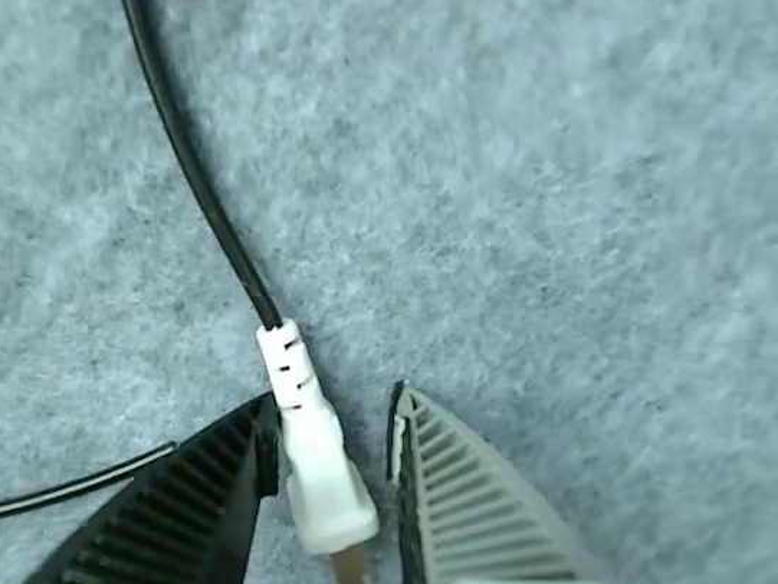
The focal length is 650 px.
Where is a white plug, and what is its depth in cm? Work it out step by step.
Location: (335, 514)
Endpoints: (272, 329), (345, 548)
Apparent size = sqrt((345 - 272)**2 + (548 - 329)**2) = 231 px
Real size ~ 4.4 cm
Distance = focal length * real size / apparent size = 650 * 4.4 / 231 = 12.4 cm
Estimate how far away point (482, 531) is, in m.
0.089
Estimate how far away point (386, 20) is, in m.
0.098
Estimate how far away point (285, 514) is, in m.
0.136
